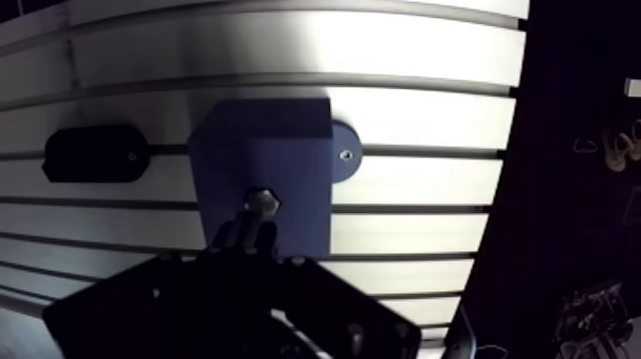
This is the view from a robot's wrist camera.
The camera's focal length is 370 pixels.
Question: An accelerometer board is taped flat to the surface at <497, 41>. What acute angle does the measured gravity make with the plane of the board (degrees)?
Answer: 90°

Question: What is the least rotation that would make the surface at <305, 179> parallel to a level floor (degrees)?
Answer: 2°

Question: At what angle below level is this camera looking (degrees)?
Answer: 61°

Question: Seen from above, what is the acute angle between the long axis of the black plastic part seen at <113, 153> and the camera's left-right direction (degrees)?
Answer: 2°

